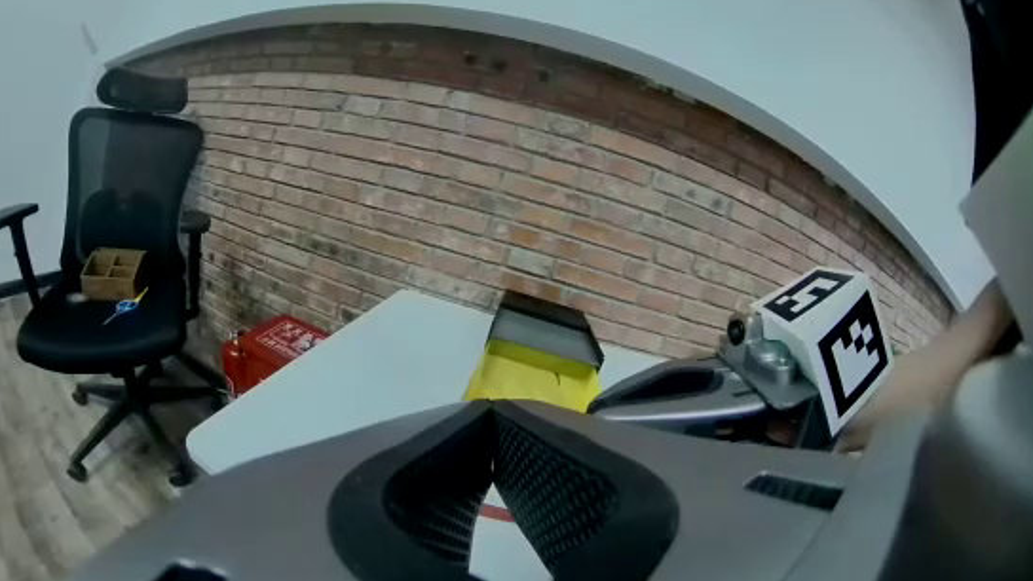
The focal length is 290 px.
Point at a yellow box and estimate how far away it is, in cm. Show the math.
Pixel: (532, 376)
Edge pixels: (485, 345), (602, 359)
Size in pixels = √((602 − 485)² + (359 − 345)²) = 118 px
True size ≈ 21.1 cm
Depth = focal length × true size / size in pixels = 290 × 21.1 / 118 = 51.9 cm
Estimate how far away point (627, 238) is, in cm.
68.2
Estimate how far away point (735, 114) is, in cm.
54.8
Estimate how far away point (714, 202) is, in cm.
64.3
